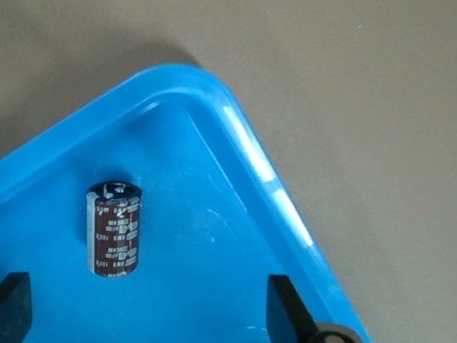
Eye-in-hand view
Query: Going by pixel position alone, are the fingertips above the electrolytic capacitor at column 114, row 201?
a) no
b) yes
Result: a)
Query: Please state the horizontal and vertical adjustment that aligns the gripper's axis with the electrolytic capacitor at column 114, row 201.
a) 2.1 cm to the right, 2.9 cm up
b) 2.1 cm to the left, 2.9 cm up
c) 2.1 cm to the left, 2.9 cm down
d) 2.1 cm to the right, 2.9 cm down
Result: b)
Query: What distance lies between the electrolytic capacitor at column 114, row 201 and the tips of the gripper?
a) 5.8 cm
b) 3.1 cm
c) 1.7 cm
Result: a)
